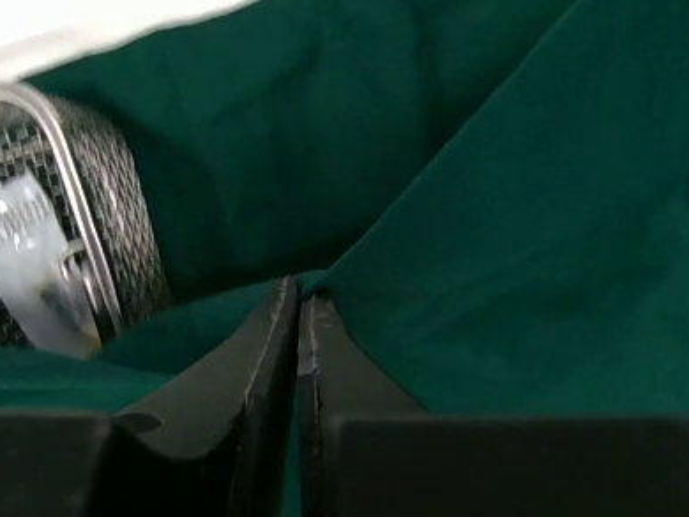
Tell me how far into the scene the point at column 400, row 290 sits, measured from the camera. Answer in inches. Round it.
11 in.
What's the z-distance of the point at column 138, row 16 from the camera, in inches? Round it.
12 in.
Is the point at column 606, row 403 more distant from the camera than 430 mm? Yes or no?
No.
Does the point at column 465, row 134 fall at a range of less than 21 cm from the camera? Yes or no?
No.
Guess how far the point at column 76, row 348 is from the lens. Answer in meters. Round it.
0.32 m.
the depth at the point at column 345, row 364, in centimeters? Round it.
10 cm.
